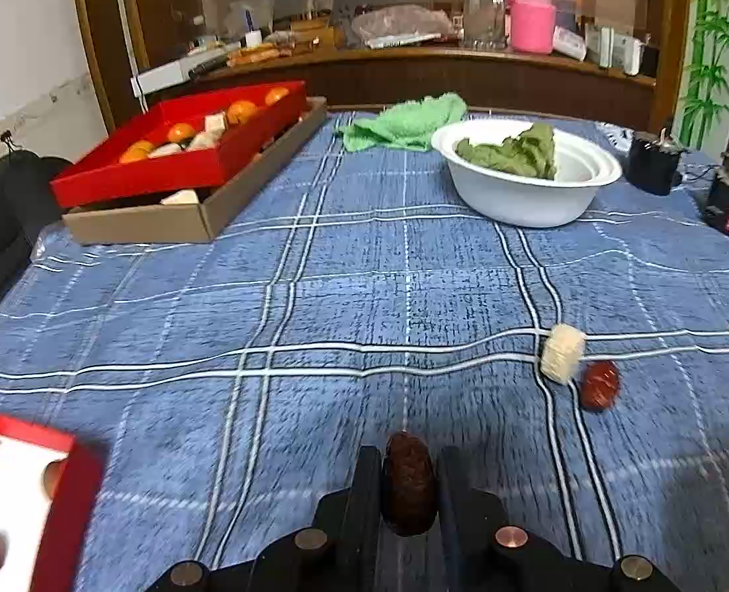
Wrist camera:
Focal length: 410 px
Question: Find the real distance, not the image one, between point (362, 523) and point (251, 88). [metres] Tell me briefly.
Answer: approx 0.54 m

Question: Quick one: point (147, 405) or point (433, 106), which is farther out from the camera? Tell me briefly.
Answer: Point (433, 106), it's more distant.

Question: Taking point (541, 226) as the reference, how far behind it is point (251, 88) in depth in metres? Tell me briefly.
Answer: by 0.19 m

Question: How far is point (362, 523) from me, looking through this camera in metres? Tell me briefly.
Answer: Close to 0.08 m.

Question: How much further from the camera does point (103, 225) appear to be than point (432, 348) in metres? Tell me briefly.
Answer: The gap is 0.14 m.

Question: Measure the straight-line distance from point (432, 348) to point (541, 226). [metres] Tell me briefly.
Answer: Roughly 0.15 m.

